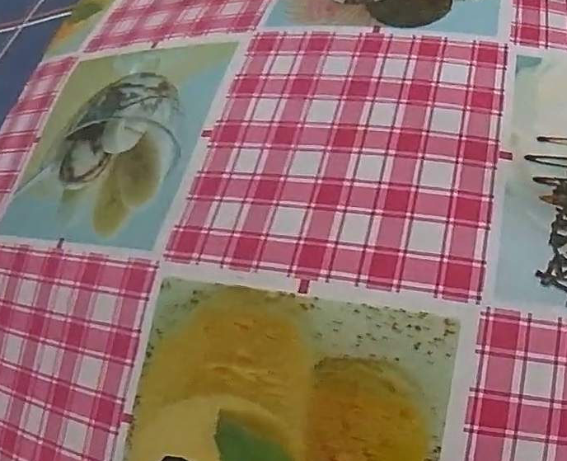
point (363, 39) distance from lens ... 23.0 centimetres
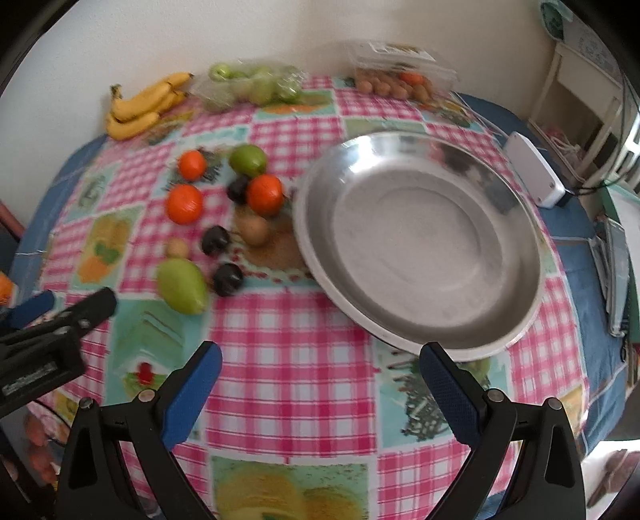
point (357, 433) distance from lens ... 14.2 centimetres
